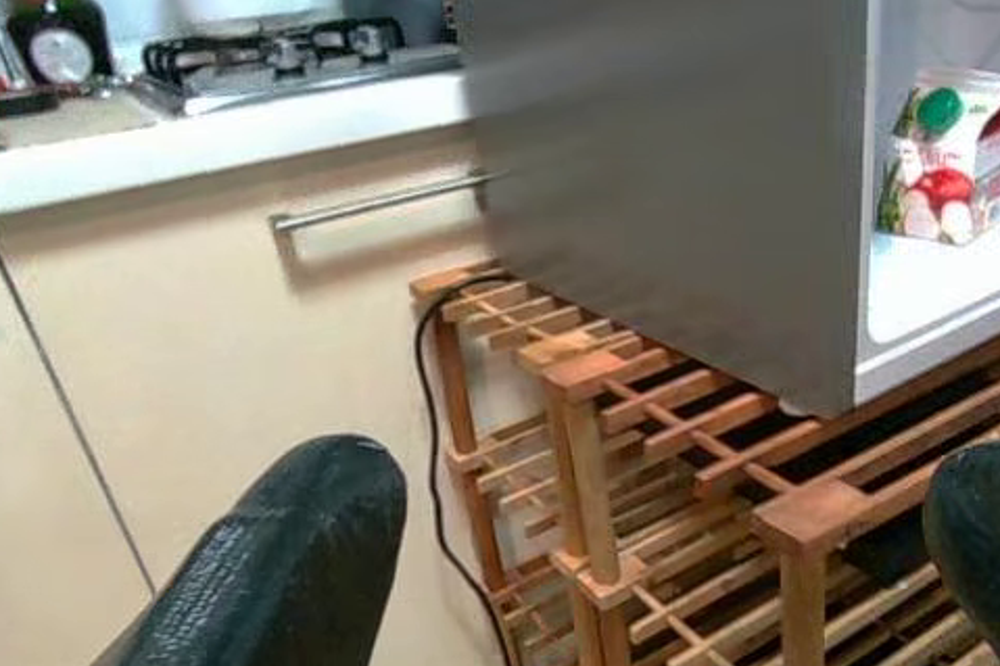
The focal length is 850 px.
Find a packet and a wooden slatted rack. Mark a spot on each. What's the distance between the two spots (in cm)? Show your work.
Packet: pixel (957, 128), depth: about 64.0 cm
Wooden slatted rack: pixel (706, 598), depth: about 68.6 cm
Gap in the image plane: about 41.0 cm
Depth gap = 68.6 - 64.0 = 4.6 cm
Distance = sqrt(gap in the image plane^2 + depth gap^2) = sqrt(41.0^2 + 4.6^2) = 41.3 cm
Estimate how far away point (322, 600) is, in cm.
7.5
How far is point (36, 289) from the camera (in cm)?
63.2
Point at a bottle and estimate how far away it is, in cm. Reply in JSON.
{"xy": [57, 26], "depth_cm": 86.6}
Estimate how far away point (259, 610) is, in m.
0.07
